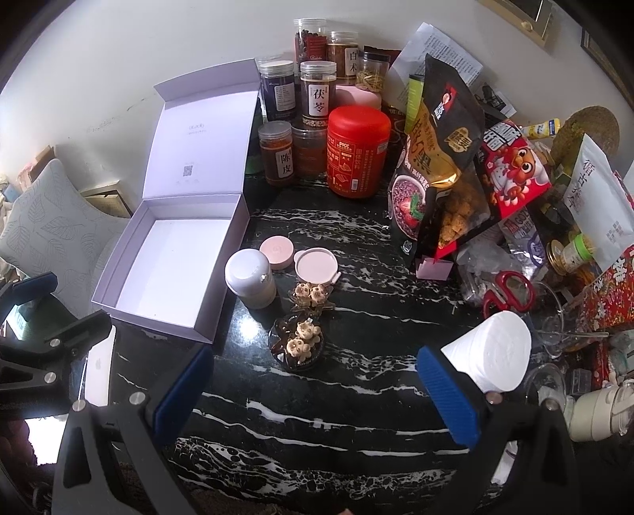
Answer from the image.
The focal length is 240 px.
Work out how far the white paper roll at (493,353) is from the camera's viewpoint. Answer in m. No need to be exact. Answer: Around 0.16 m.
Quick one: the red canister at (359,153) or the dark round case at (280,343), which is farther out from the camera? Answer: The red canister.
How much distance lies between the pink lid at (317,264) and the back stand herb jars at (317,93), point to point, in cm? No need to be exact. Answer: Around 28 cm.
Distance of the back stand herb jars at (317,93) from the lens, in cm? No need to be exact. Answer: Around 32 cm.
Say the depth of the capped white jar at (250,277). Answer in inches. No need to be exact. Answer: Around 10 in.
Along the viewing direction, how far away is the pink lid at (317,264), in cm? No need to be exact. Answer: Around 34 cm.
